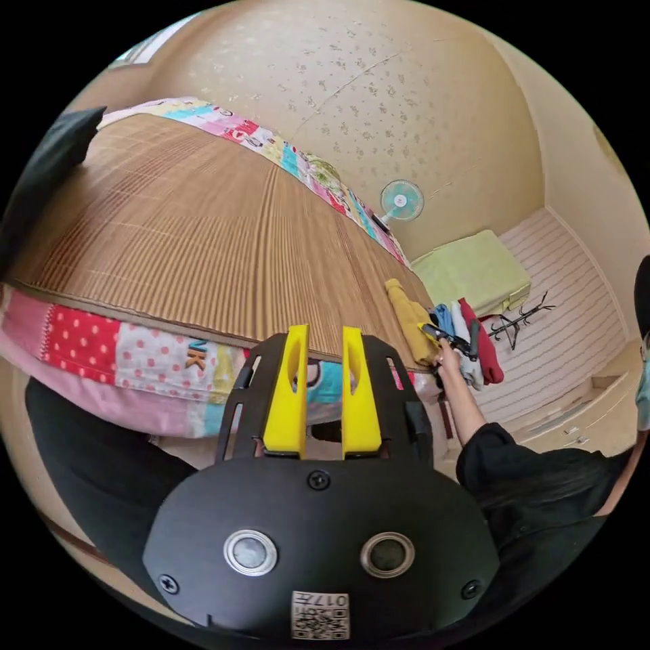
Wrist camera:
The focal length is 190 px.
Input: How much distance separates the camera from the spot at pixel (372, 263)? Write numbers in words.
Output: Twenty-eight inches
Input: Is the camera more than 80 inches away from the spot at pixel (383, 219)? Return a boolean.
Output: False
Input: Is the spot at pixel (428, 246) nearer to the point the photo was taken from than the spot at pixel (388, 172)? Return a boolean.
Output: False
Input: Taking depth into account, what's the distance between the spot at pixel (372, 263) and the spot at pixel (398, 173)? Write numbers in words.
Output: Forty-six inches
